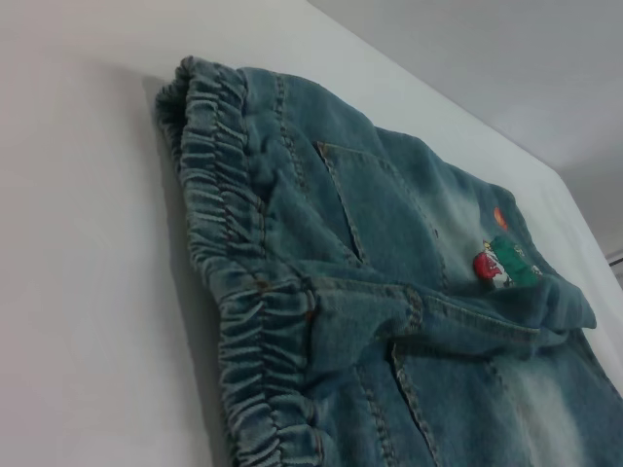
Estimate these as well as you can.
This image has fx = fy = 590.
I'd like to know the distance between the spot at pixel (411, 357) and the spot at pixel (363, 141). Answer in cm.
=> Around 18.3 cm.
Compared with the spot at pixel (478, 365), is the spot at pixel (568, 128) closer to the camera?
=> no
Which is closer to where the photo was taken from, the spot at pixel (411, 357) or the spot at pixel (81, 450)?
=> The spot at pixel (81, 450) is nearer.
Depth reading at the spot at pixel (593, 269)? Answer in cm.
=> Estimated at 84.9 cm.
